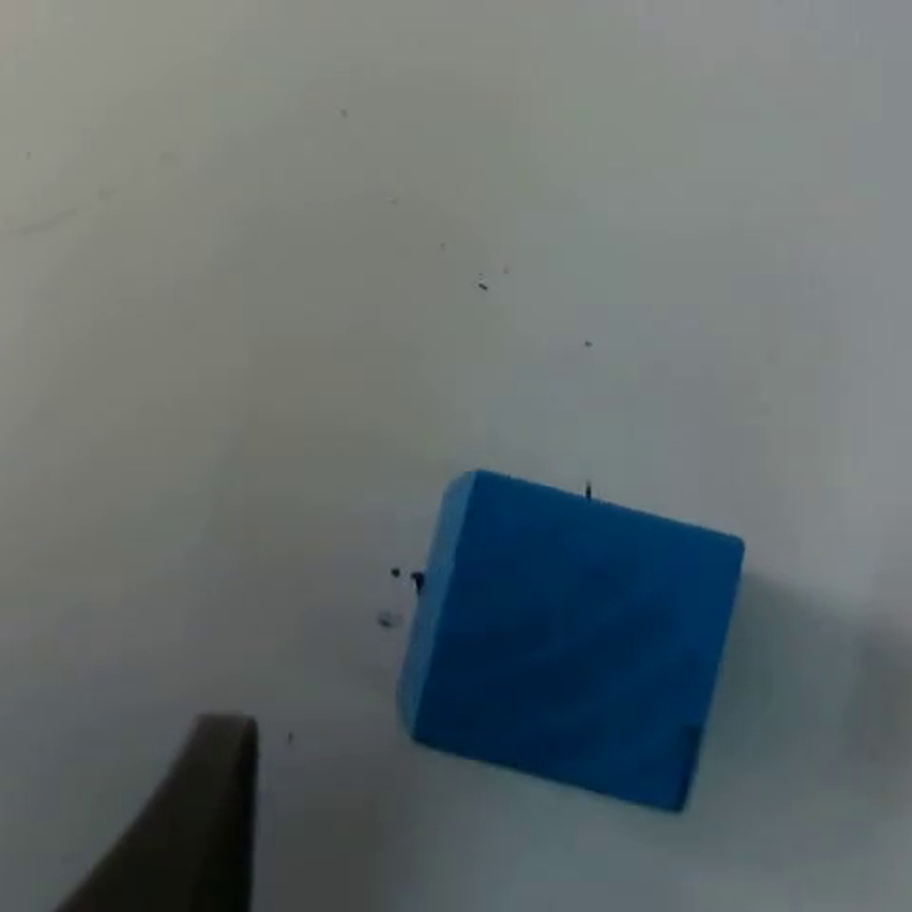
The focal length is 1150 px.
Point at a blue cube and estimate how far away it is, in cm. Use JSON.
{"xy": [572, 622], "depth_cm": 21.9}
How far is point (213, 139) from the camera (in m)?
0.284
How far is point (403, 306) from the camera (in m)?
0.279
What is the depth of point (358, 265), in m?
0.280
